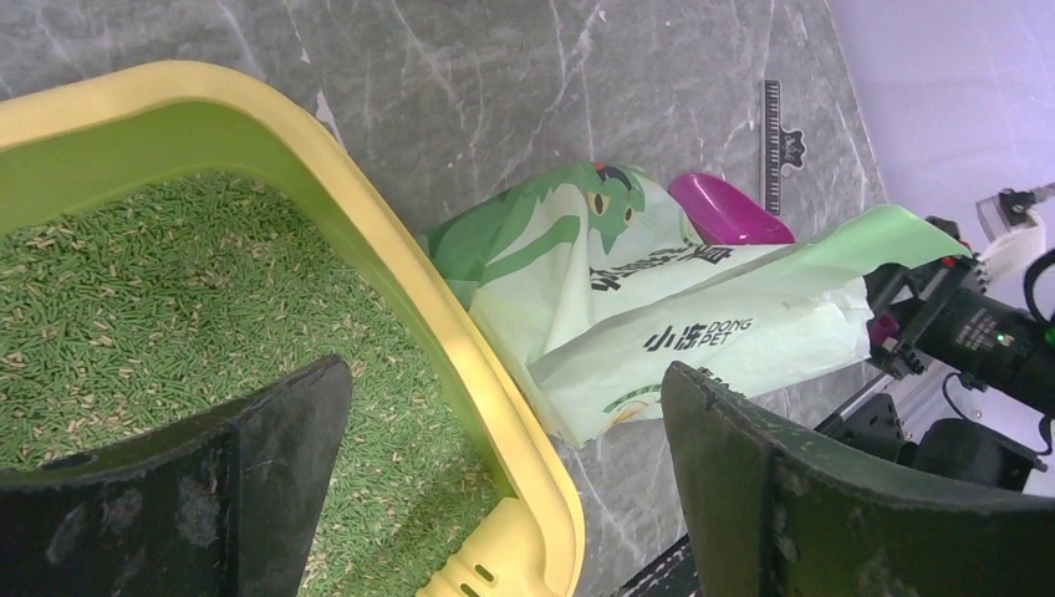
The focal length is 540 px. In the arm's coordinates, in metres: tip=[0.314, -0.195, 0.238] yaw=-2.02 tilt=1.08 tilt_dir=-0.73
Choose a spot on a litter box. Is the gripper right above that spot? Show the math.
Litter box: pixel (163, 121)
Where the gripper would land: (356, 365)
Gap right in the image ≈ -0.101 m
Gap up in the image ≈ 0.094 m
Image right, in the arm's axes = (cos(yaw), sin(yaw)) = (cos(-2.02), sin(-2.02)) = (-0.434, -0.901)
Image up, in the arm's axes = (-sin(yaw), cos(yaw)) = (0.901, -0.434)
Move = gap right × image right + gap up × image up = -0.101 × (-0.434, -0.901) + 0.094 × (0.901, -0.434) = (0.129, 0.050) m
Goal = tip + move = (0.314, -0.195) + (0.129, 0.050) = (0.443, -0.145) m
Distance to move = √(0.129² + 0.050²) = 0.138 m
Lined up (within 0.02 m)? 0.138 ≥ 0.02, so no
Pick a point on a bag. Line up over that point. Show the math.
Bag: pixel (599, 295)
Where the gripper would land: (356, 365)
Gap right in the image ≈ 0.087 m
Gap up in the image ≈ 0.035 m
Image right, in the arm's axes = (cos(yaw), sin(yaw)) = (cos(-2.02), sin(-2.02)) = (-0.434, -0.901)
Image up, in the arm's axes = (-sin(yaw), cos(yaw)) = (0.901, -0.434)
Move = gap right × image right + gap up × image up = 0.087 × (-0.434, -0.901) + 0.035 × (0.901, -0.434) = (-0.006, -0.094) m
Goal = tip + move = (0.314, -0.195) + (-0.006, -0.094) = (0.308, -0.289) m
Distance to move = √((-0.006)² + (-0.094)²) = 0.094 m
Lined up already (within 0.02 m)? 0.094 ≥ 0.02, so no
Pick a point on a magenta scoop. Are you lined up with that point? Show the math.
Magenta scoop: pixel (730, 220)
Where the gripper would land: (356, 365)
Gap right in the image ≈ 0.308 m
Gap up in the image ≈ 0.131 m
Image right, in the arm's axes = (cos(yaw), sin(yaw)) = (cos(-2.02), sin(-2.02)) = (-0.434, -0.901)
Image up, in the arm's axes = (-sin(yaw), cos(yaw)) = (0.901, -0.434)
Move = gap right × image right + gap up × image up = 0.308 × (-0.434, -0.901) + 0.131 × (0.901, -0.434) = (-0.016, -0.334) m
Goal = tip + move = (0.314, -0.195) + (-0.016, -0.334) = (0.298, -0.529) m
Distance to move = √((-0.016)² + (-0.334)²) = 0.334 m
Lined up (within 0.02 m)? 0.334 ≥ 0.02, so no
